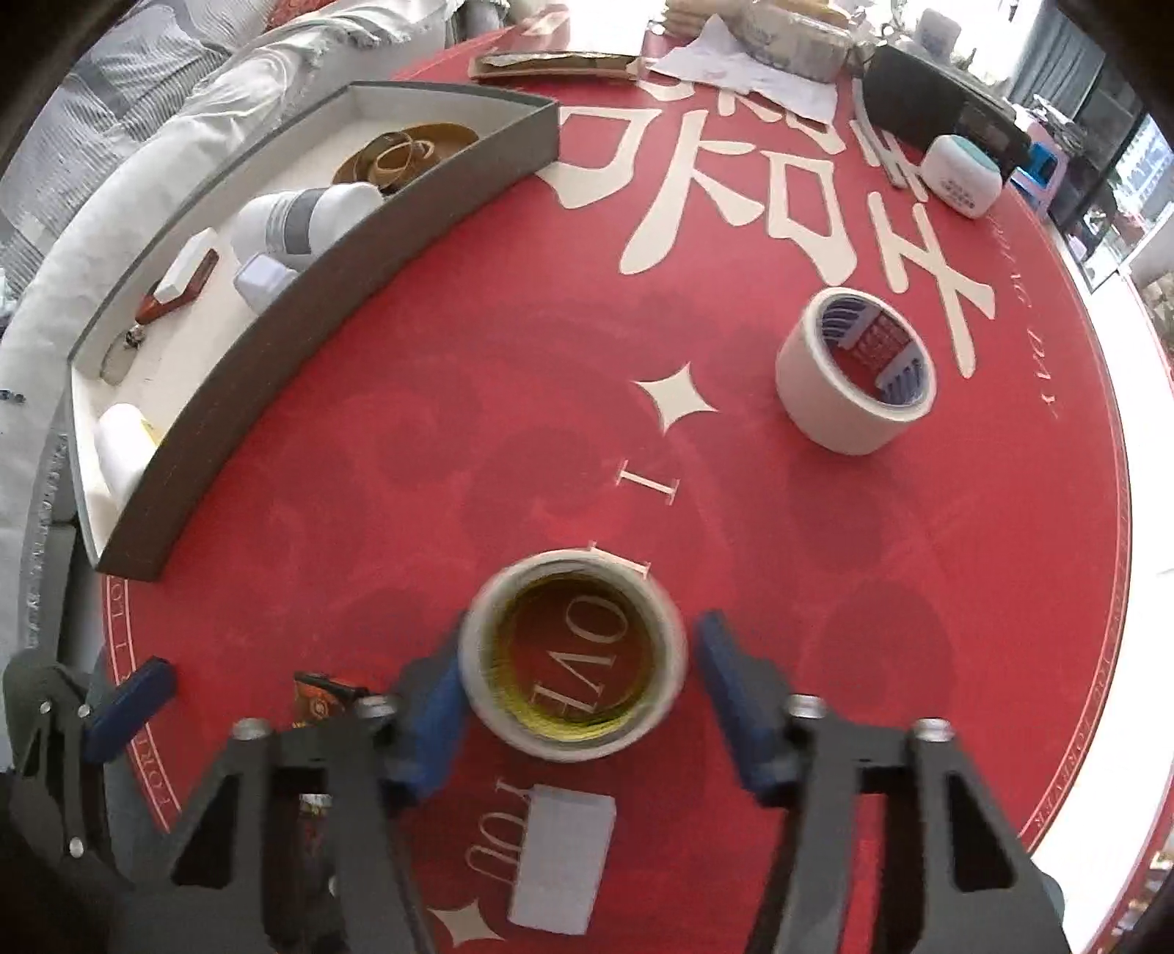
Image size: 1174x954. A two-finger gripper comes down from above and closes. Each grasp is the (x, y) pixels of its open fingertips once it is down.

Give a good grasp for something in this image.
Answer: [[769, 313], [912, 459]]

